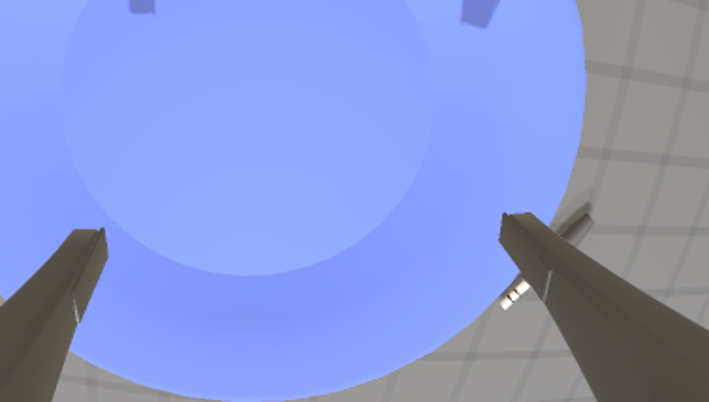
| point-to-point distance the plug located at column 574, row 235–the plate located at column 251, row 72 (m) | 0.135 |
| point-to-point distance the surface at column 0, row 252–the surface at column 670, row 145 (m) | 0.252 |
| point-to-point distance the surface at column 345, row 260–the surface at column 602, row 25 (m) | 0.122 |
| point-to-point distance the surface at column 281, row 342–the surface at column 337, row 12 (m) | 0.117 |
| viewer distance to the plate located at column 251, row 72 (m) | 0.176 |
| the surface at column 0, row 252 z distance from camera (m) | 0.176 |
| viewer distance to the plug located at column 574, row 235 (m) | 0.219 |
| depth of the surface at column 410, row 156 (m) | 0.197 |
